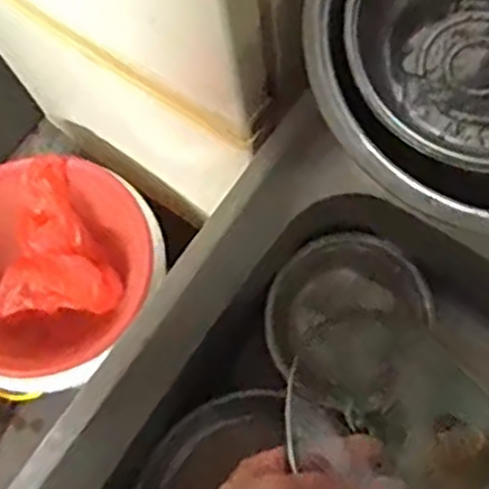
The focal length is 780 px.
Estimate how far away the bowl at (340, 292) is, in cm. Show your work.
Edges: (266, 345), (426, 282)
Physical size ≈ 16.7 cm
Apparent size = √((426 − 266)² + (345 − 282)²) = 172 px
Distance = focal length × physical size ÷ apparent size = 780 × 16.7 ÷ 172 = 75.7 cm
